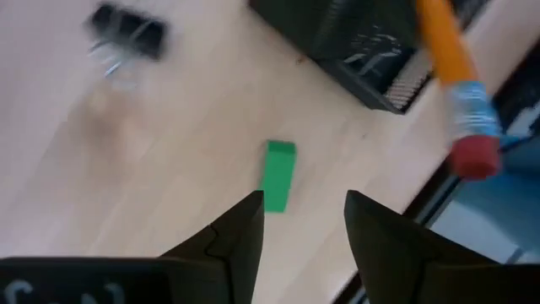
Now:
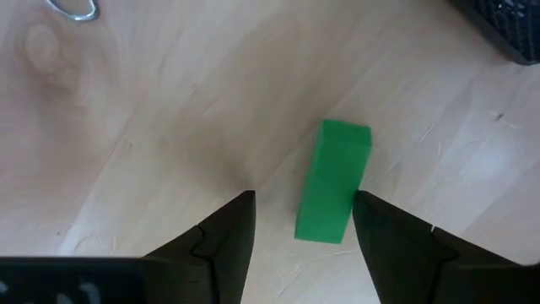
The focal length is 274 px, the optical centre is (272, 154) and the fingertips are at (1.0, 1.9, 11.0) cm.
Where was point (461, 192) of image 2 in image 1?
[349, 177]
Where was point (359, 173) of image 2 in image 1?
[291, 168]
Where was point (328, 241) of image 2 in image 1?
[276, 211]
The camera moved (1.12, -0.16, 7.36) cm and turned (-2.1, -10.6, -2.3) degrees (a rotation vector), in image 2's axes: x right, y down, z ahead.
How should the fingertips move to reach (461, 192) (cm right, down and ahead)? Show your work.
Same point in image 1: (349, 177)
Lens distortion: small
Without the rotation = (349, 177) rotated by (2.1, 10.6, 2.3) degrees = (406, 173)
Disparity in x = 406 - 461 = -55 px
Pixels from centre = 406 - 272 = 134 px
Depth = (focal length * move right - pixels from centre * move ahead) / disparity = (274 * 1.12 - 134 * 7.36) / (-55) = (306.88 - 986.24) / (-55) = -679.36 / (-55) = 12.4 cm
Right of the camera = (x - centre x) * depth / focal length = (461 - 272) * 12.4 / 274 = 8.6 cm
Down from the camera = (y - centre y) * depth / focal length = (192 - 154) * 12.4 / 274 = 1.7 cm
Offset = (right, down, depth) - fingertips = (8.6, 1.7, 12.4) - (1.0, 1.9, 11.0) = (7.6, -0.2, 1.4) cm
Is that point where the fingertips would close? no
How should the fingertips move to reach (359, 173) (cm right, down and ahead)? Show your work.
Same point in image 1: (291, 168)
Lens distortion: small, but the parallax is too slight for a reliable depth
Depth ≈ 10.1 cm
Right of the camera = (x - centre x) * depth / focal length = (359 - 272) * 10.1 / 274 = 3.2 cm
Down from the camera = (y - centre y) * depth / focal length = (173 - 154) * 10.1 / 274 = 0.7 cm
Offset = (right, down, depth) - fingertips = (3.2, 0.7, 10.1) - (1.0, 1.9, 11.0) = (2.2, -1.2, -0.9) cm
Is that point where the fingertips would close? maybe
